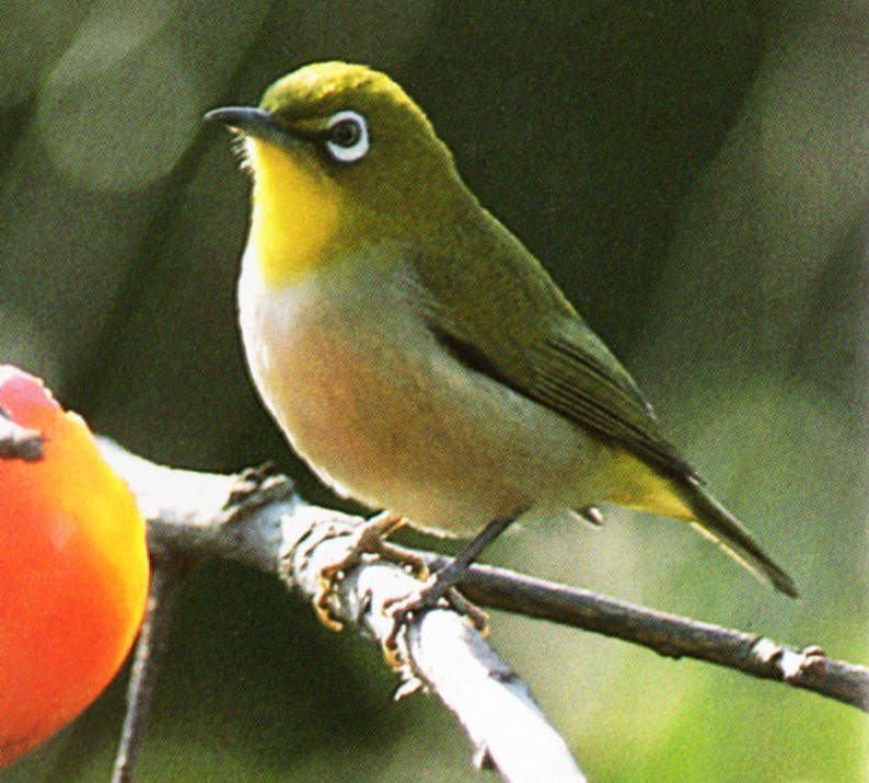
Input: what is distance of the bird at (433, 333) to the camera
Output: Approx. 12.6 inches.
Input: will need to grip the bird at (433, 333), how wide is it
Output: Approx. 1.7 inches.
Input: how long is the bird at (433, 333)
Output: Approx. 4.1 inches.
